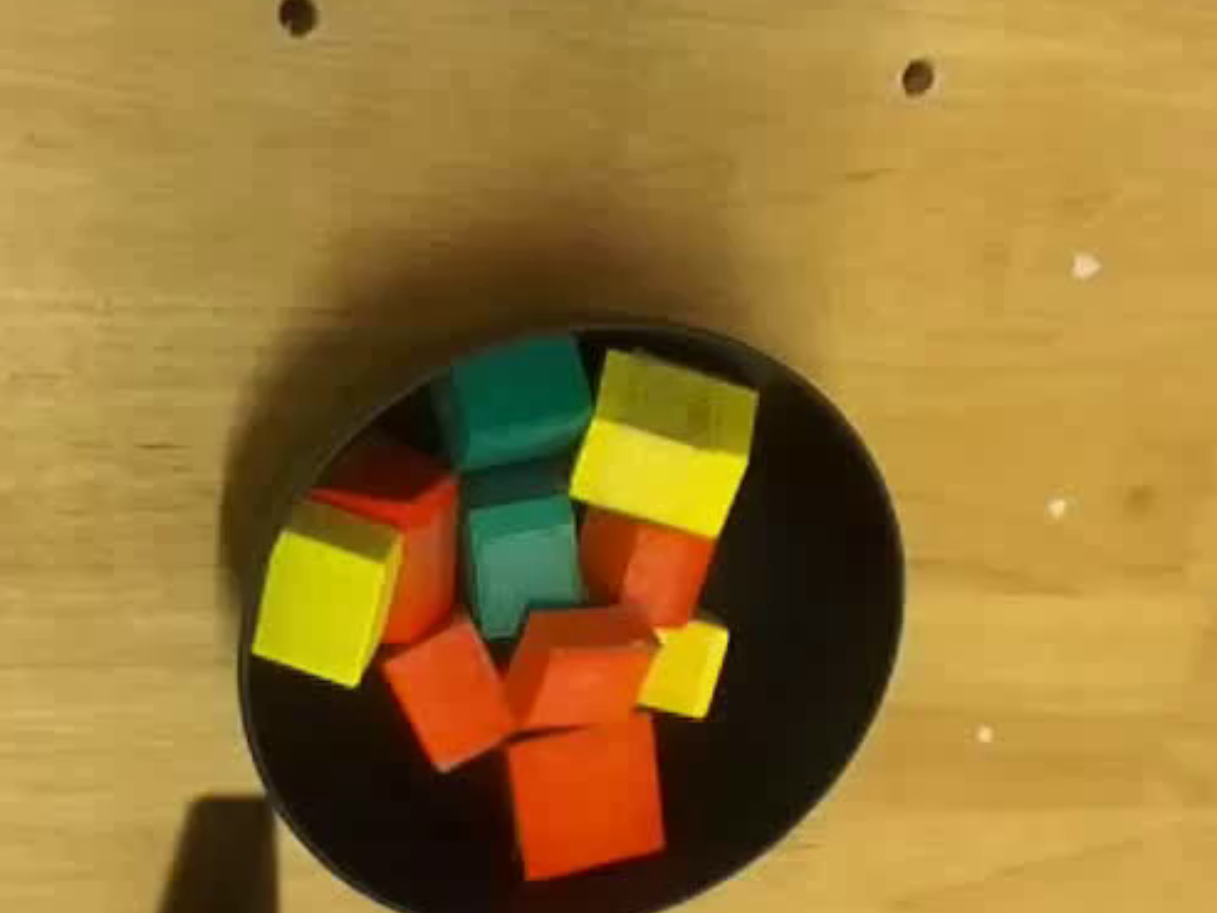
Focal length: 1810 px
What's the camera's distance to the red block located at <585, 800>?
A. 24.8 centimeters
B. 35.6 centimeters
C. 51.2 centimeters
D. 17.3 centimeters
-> C.
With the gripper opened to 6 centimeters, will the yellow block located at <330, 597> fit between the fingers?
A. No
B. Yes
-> B.
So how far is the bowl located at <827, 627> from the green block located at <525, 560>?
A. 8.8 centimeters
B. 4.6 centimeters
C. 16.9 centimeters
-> A.
